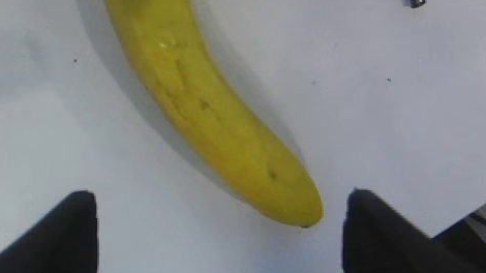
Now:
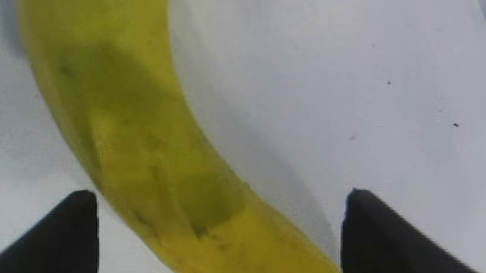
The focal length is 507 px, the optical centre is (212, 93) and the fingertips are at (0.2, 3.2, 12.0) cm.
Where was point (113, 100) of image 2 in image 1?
[154, 14]
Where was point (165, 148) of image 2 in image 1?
[184, 48]
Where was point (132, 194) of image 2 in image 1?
[163, 76]
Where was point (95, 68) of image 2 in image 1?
out of view
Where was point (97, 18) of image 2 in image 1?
out of view
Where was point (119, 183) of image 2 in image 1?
[155, 66]
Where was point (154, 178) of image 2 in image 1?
[177, 67]
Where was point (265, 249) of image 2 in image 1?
[246, 128]
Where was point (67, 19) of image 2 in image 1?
out of view
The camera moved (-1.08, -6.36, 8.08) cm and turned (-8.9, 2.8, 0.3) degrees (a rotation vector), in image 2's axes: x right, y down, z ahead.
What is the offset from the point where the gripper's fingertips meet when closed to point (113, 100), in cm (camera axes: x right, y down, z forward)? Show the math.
Same point in image 1: (154, 14)
Lens distortion: small
Corrected for the turn = (154, 14) rotated by (8.9, -2.8, -0.3) degrees = (125, -70)
Parallax in y = -70 - 100 = -170 px
Pixels from centre = -70 - 93 = -163 px
Depth = (focal length * move down - pixels from centre * move ahead) / parallax = (507 * (-6.36) - (-163) * 8.08) / (-170) = (-3224.52 - (-1317.04)) / (-170) = -1907.48 / (-170) = 11.2 cm
Right of the camera = (x - centre x) * depth / focal length = (113 - 212) * 11.2 / 507 = -2.2 cm
Down from the camera = (y - centre y) * depth / focal length = (100 - 93) * 11.2 / 507 = 0.2 cm
From the fingertips = (right, down, depth) - fingertips = (-2.2, 0.2, 11.2) - (0.2, 3.2, 12.0) = (-2.4, -3.0, -0.8) cm
Between the fingers? no
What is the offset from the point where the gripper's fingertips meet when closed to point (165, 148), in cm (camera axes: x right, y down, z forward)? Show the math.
Same point in image 1: (184, 48)
Lens distortion: small
Corrected for the turn = (184, 48) rotated by (8.9, -2.8, -0.3) degrees = (157, -33)
Parallax in y = -33 - 148 = -181 px
Pixels from centre = -33 - 93 = -126 px
Depth = (focal length * move down - pixels from centre * move ahead) / parallax = (507 * (-6.36) - (-126) * 8.08) / (-181) = (-3224.52 - (-1018.08)) / (-181) = -2206.44 / (-181) = 12.2 cm
Right of the camera = (x - centre x) * depth / focal length = (165 - 212) * 12.2 / 507 = -1.1 cm
Down from the camera = (y - centre y) * depth / focal length = (148 - 93) * 12.2 / 507 = 1.3 cm
From the fingertips = (right, down, depth) - fingertips = (-1.1, 1.3, 12.2) - (0.2, 3.2, 12.0) = (-1.3, -1.9, 0.2) cm
Between the fingers? maybe
